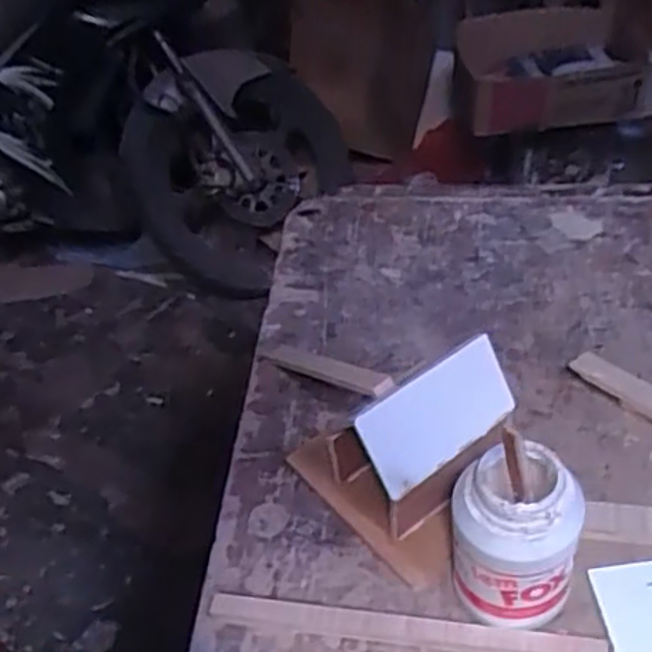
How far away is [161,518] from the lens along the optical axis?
1.759m

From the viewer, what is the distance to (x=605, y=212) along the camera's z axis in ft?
3.342

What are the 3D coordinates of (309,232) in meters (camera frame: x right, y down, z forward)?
(-0.018, -0.117, 1.075)

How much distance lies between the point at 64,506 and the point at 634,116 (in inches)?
63.78

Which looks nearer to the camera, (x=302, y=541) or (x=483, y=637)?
(x=483, y=637)

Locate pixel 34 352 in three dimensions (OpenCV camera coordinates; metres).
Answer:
(-0.798, 0.082, 2.400)

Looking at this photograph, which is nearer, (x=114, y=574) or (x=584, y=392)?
(x=584, y=392)

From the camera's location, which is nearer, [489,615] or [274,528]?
[489,615]

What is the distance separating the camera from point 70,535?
5.957 feet

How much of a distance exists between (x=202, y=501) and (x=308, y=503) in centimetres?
99.2

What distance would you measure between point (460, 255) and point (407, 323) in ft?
0.435

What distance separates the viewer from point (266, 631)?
0.667 meters

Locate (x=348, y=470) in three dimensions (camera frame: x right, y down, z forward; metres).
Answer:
(0.021, 0.137, 0.770)

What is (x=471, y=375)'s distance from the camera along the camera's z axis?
0.669 metres

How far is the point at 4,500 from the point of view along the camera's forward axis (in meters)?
1.935

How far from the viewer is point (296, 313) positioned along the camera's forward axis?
3.172 feet

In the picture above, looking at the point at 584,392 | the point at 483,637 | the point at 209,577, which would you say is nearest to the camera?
the point at 483,637

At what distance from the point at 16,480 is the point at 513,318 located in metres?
1.467

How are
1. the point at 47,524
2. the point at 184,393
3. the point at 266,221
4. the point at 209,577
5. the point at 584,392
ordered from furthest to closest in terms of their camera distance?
the point at 266,221 > the point at 184,393 > the point at 47,524 > the point at 584,392 > the point at 209,577

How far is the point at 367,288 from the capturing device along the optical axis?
971 mm

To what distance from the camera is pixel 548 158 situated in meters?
2.136

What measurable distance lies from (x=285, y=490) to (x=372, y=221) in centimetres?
42.9

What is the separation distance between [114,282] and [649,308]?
1966mm
